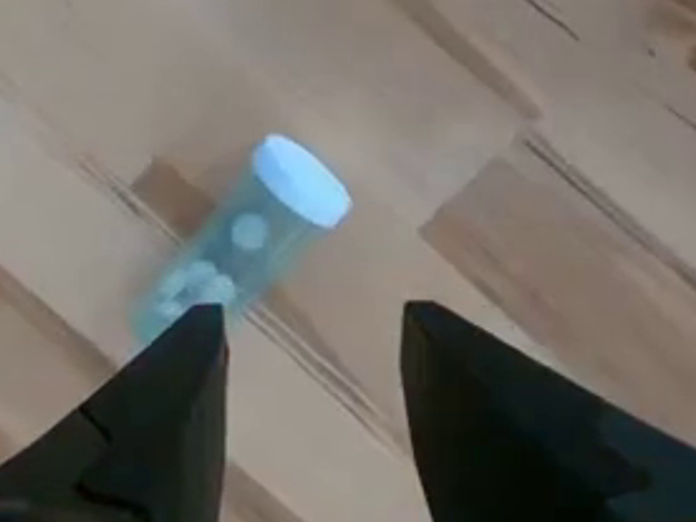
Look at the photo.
Prompt: Judging from the image, how far is the surface at (490, 107) from the surface at (197, 384)? Answer in a sentence.
Response: The surface at (490, 107) and the surface at (197, 384) are 5.8 inches apart.

Prompt: please estimate depth for the surface at (18, 205)
Answer in a sentence.
Response: Looking through the camera, the surface at (18, 205) is about 8.4 inches away.

Prompt: Judging from the image, how far is the surface at (36, 268) from the surface at (649, 223)? Answer in a sentence.
Response: As the crow flies, the surface at (36, 268) to the surface at (649, 223) is 6.5 inches.

Prompt: Find out if the surface at (490, 107) is farther than 20 inches from the camera
Response: no

Prompt: Does the surface at (36, 268) appear deeper in the image than the surface at (197, 384)?
Response: yes

